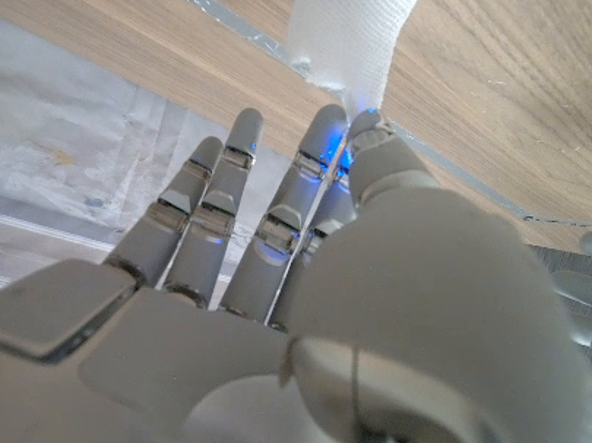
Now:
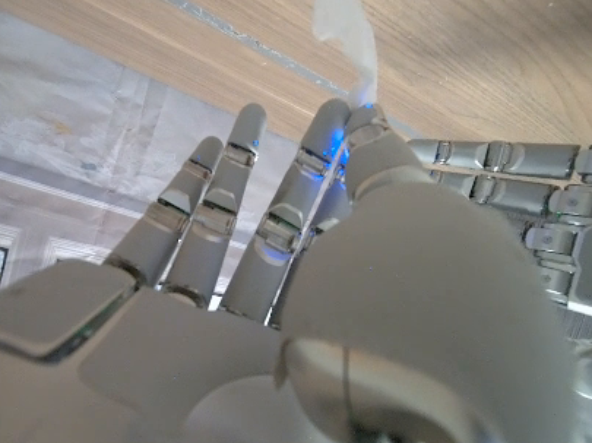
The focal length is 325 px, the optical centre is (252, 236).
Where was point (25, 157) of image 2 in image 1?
[17, 192]
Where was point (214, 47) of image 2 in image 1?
[269, 82]
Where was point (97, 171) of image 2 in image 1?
[103, 208]
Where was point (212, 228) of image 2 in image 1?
moved
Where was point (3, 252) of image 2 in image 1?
out of view
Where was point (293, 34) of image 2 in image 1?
[392, 83]
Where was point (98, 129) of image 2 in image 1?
[106, 158]
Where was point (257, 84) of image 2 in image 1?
[307, 121]
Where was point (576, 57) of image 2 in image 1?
out of view
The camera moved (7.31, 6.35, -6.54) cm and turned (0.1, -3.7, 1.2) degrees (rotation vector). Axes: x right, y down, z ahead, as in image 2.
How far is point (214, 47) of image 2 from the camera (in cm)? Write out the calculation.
Match in image 1: (269, 82)
Lens distortion: small, but non-square pixels can throw off triangulation
Estimated depth ≈ 35.3 cm
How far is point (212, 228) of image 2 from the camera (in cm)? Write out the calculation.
Match in image 1: it moved, so can't triangulate
Estimated depth ≈ 12.2 cm
